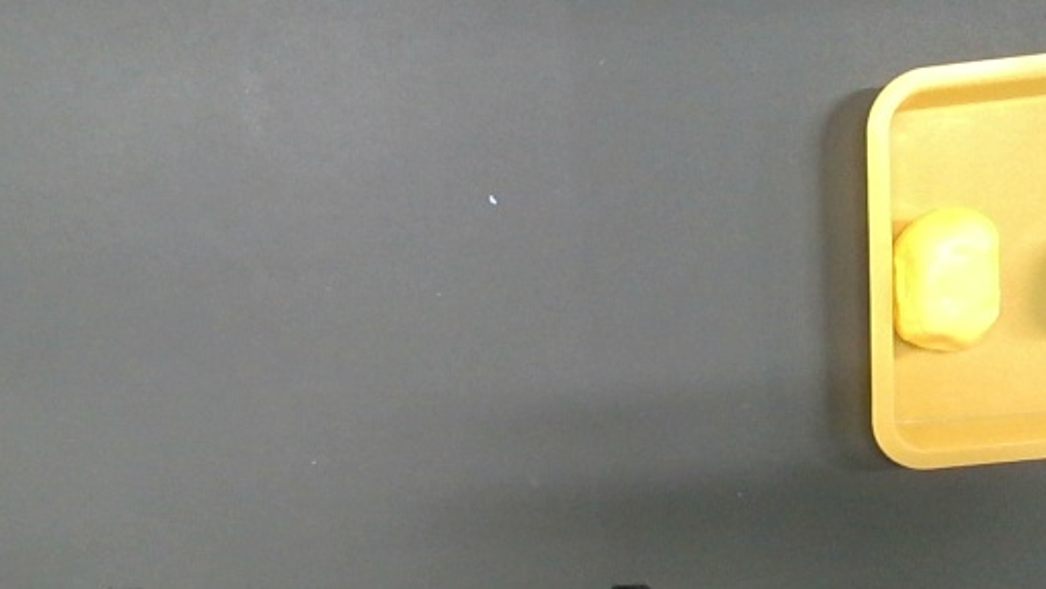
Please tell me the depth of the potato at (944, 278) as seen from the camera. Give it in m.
0.492 m
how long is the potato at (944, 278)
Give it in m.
0.092 m
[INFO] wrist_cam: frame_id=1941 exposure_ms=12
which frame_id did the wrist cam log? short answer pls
1941
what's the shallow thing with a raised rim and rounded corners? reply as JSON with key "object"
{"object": "tray"}
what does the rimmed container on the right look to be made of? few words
plastic, by the look of it
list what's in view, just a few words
yellow tray, yellow rounded lump, dark grey surface
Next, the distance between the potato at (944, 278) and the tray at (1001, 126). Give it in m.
0.122 m
